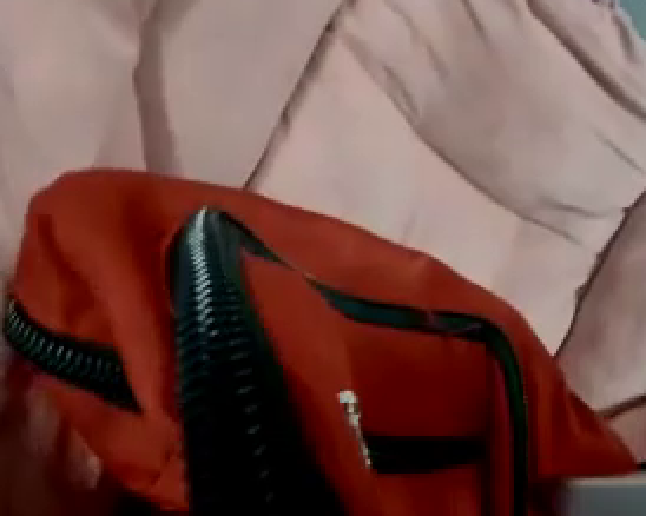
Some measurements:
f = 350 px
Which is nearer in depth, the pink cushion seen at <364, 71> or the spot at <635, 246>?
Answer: The pink cushion seen at <364, 71> is nearer.
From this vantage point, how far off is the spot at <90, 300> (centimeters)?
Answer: Somewhere near 11.1 cm.
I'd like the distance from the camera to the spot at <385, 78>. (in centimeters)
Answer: Close to 26.6 cm.
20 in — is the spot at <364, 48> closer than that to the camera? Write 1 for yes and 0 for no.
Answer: 1
